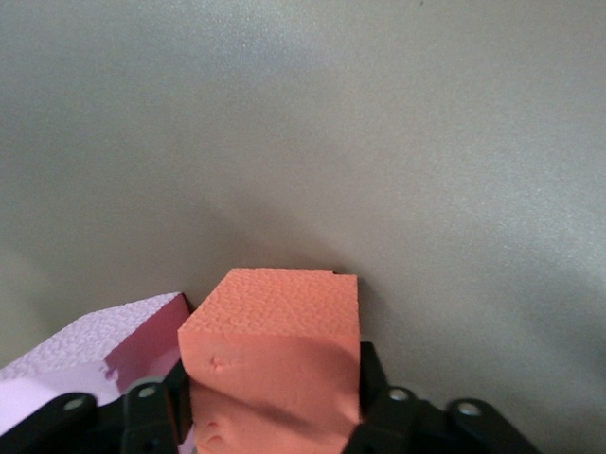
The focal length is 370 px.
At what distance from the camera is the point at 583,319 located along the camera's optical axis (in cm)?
15.9

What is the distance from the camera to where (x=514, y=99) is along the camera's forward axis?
143 millimetres

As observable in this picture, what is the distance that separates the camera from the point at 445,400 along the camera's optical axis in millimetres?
177

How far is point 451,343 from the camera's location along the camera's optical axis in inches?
6.70

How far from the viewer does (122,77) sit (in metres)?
0.162

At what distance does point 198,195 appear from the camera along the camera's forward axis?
6.71 inches

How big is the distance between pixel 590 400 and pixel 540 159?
11.4 cm

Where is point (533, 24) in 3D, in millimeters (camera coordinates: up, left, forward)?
(78, -85, 136)

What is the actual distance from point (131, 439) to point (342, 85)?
0.139 meters

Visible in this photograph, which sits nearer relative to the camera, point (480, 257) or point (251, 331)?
point (251, 331)

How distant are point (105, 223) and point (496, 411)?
18.1cm

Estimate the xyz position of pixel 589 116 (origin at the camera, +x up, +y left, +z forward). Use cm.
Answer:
(4.4, -11.0, 14.1)

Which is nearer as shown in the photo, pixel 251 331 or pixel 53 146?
pixel 251 331

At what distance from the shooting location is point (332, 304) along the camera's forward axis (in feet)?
0.450

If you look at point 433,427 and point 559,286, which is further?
point 559,286

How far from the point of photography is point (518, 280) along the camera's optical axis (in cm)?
15.9

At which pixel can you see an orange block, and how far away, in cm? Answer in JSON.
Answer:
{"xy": [275, 330], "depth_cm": 12.0}

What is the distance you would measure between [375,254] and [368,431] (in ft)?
0.284

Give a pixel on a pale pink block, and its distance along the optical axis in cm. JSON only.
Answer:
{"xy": [104, 337], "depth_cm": 14.9}
